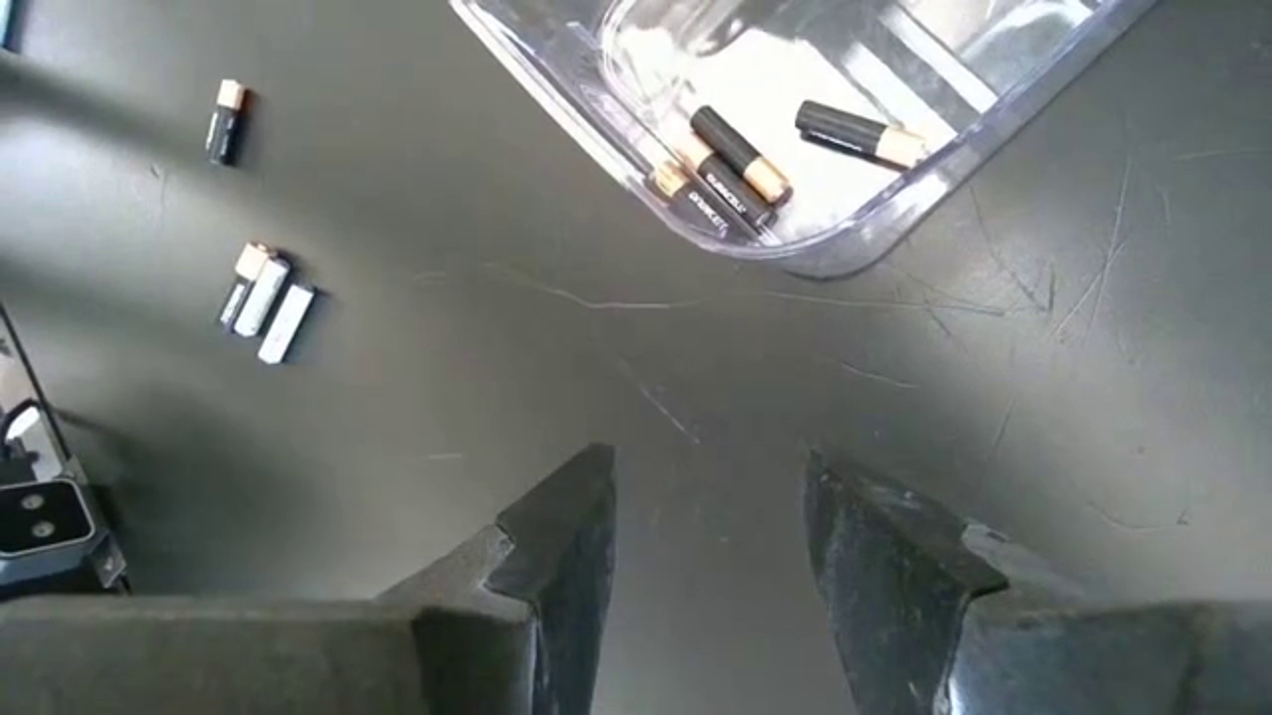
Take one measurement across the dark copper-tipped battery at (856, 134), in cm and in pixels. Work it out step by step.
Real size ~ 4.5 cm
Opposite edges: (798, 117), (925, 156)
Apparent size = sqrt((925 - 798)**2 + (156 - 117)**2) = 133 px
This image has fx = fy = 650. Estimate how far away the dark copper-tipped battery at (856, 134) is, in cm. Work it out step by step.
Distance from the camera = focal length * real size / apparent size = 650 * 4.5 / 133 = 22.0 cm
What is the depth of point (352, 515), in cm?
30.7
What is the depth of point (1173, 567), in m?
0.190
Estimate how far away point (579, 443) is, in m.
0.263
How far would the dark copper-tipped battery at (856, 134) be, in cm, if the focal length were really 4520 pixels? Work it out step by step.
Distance from the camera = focal length * real size / apparent size = 4520 * 4.5 / 133 = 152.9 cm
